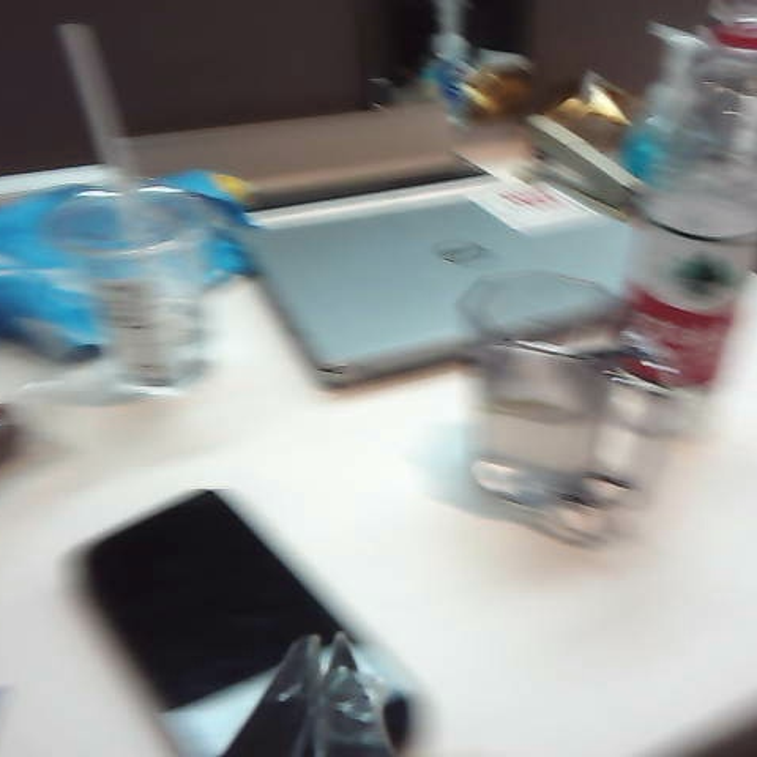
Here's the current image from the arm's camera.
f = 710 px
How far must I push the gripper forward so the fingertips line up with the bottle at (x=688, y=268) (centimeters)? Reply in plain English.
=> In the gripper's forward direction, the gap from the tips to the bottle at (x=688, y=268) measures 28.5 centimeters.
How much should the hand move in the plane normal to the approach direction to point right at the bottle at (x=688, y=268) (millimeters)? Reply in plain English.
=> To line the gripper up with the bottle at (x=688, y=268) in its own frame, it should move 157 millimeters right and 48 millimeters down.
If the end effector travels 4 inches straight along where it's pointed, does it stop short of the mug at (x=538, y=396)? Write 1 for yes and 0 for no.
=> 1
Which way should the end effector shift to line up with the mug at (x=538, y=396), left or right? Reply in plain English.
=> Measured against the claw, the mug at (x=538, y=396) lies right.
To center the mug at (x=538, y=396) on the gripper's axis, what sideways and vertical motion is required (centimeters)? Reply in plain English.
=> The sideways and vertical offset from the gripper's axis to the mug at (x=538, y=396) is 7.4 centimeters right and 8.6 centimeters down.
